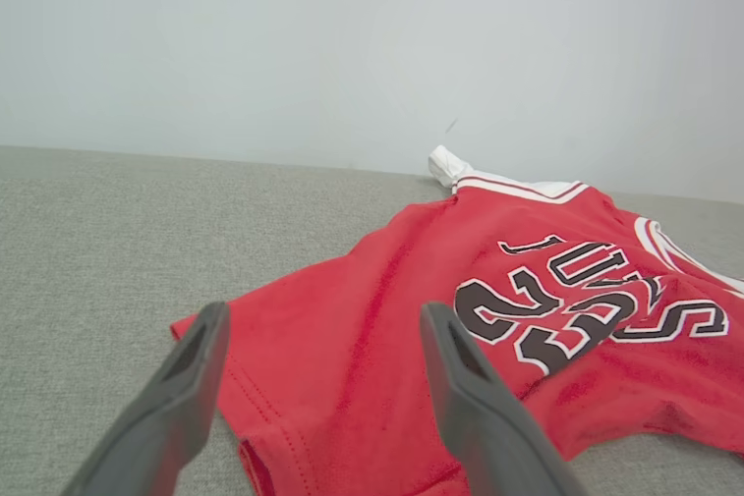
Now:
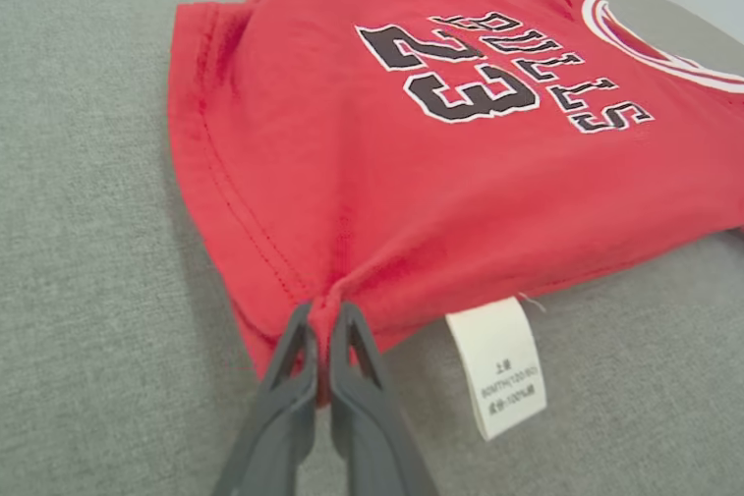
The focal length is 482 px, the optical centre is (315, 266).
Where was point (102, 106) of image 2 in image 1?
[247, 279]
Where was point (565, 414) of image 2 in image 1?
out of view
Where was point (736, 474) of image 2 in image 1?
out of view
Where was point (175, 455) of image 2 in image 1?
out of view
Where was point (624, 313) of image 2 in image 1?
out of view
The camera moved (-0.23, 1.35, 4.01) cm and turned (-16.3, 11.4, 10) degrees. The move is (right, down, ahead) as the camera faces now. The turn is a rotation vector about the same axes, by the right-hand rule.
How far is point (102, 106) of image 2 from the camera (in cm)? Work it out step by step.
In image 1: (247, 279)
Lens distortion: small
Corrected for the turn = (247, 279) rotated by (16.3, -11.4, -10) degrees = (132, 158)
Disparity in y = 158 − 106 = 52 px
Pixels from centre = 158 − 266 = -108 px
Depth = (focal length × move down − pixels from centre × move ahead) ÷ disparity = (482 × 1.35 − (-108) × 4.01) ÷ 52 = (650.7 − (-433.08)) ÷ 52 = 1083.78 ÷ 52 = 20.8 cm
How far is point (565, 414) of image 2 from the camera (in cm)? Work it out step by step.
In image 1: out of view, so can't triangulate
Depth ≈ 16.3 cm
